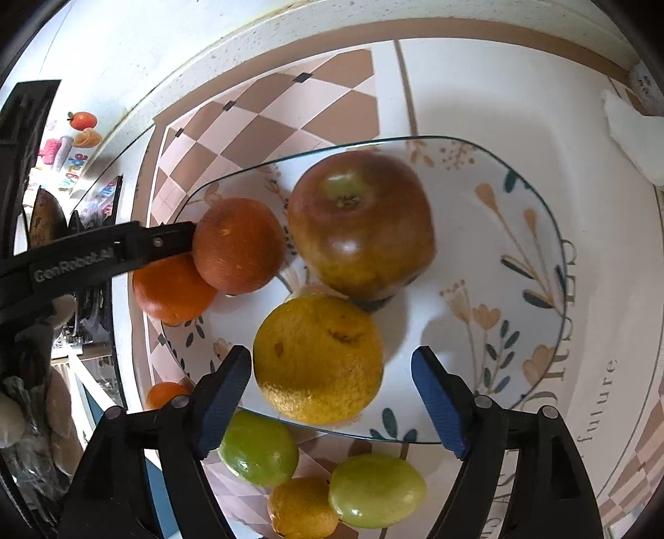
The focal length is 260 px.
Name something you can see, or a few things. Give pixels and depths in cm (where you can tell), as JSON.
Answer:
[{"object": "small orange", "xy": [166, 393], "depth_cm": 18.0}, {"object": "dark orange", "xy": [238, 244], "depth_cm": 11.4}, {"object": "brighter orange", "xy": [172, 290], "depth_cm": 13.3}, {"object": "red-green apple", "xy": [360, 224], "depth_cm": 8.4}, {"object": "small yellow citrus", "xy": [300, 507]}, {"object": "glass plate", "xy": [518, 216]}]

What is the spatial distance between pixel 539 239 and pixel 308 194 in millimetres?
109

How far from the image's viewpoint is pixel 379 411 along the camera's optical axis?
12.7 centimetres

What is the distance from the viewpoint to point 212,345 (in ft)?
0.597

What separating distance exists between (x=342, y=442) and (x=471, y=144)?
0.198 m

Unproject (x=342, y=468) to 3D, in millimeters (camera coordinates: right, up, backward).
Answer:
(7, -113, -124)

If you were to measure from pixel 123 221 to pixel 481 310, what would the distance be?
1.376 ft

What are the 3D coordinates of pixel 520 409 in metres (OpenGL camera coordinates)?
(0.117, -0.079, -0.111)

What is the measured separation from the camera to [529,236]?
96 millimetres

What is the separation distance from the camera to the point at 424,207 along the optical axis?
3.49 inches

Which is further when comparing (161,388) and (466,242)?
(161,388)

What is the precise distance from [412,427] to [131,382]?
1.257 ft

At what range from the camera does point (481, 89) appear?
115mm

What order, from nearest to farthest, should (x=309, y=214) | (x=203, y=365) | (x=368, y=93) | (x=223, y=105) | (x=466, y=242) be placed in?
(x=309, y=214) < (x=466, y=242) < (x=368, y=93) < (x=203, y=365) < (x=223, y=105)

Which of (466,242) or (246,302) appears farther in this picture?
(246,302)

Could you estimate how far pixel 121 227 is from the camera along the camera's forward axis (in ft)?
0.253

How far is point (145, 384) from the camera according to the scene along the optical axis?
253 mm

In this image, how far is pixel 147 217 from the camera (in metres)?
0.241
